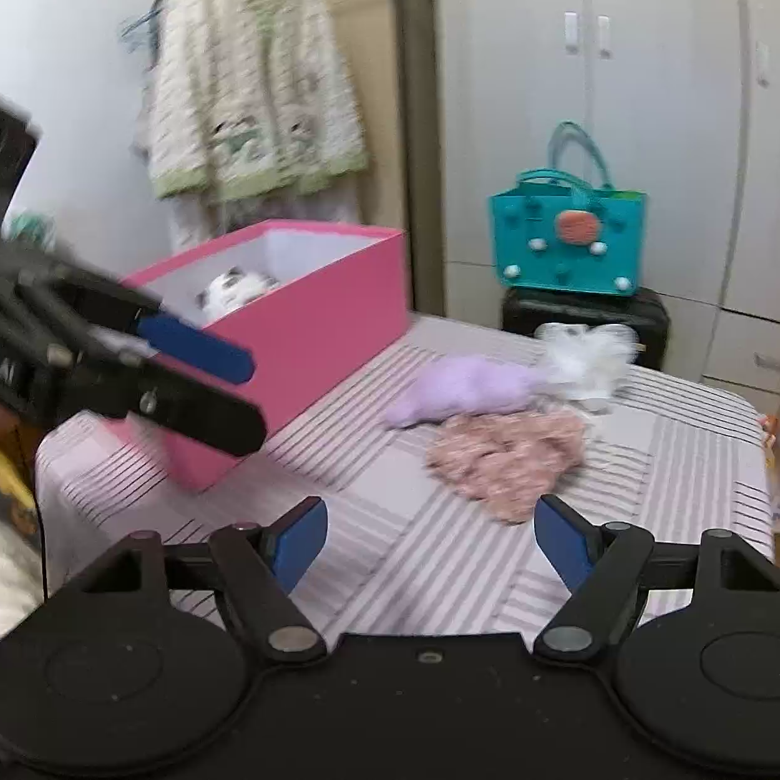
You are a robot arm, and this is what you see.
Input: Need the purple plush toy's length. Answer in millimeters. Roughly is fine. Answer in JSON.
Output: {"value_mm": 108}
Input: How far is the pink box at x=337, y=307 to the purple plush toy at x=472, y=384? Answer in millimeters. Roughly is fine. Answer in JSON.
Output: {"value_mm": 134}
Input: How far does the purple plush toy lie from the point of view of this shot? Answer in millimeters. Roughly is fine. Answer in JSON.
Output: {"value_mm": 335}
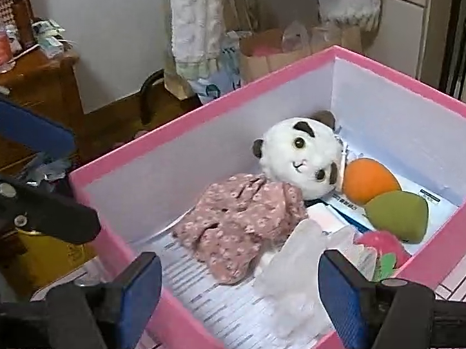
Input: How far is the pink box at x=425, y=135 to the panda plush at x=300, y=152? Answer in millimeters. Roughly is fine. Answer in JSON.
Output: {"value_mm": 122}
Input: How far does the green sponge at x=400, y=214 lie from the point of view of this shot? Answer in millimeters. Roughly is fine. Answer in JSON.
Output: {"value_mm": 376}
